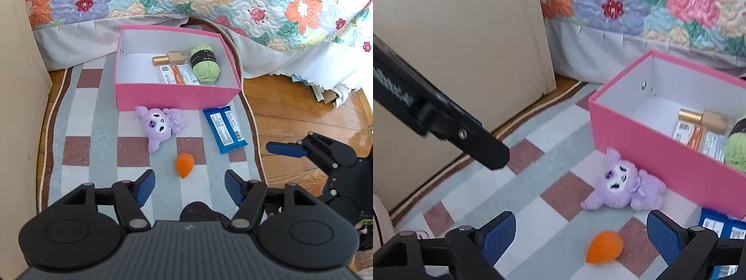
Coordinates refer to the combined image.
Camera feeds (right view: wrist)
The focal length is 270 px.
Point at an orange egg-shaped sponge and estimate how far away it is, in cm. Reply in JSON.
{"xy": [604, 246], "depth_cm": 33.0}
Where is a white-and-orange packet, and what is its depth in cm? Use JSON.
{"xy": [694, 136], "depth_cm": 43.5}
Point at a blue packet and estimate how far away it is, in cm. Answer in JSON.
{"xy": [724, 226], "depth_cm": 33.7}
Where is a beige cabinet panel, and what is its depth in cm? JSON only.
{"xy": [456, 30], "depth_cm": 39.3}
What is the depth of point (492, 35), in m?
0.450
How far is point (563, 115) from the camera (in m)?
0.566
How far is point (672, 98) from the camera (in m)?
0.546
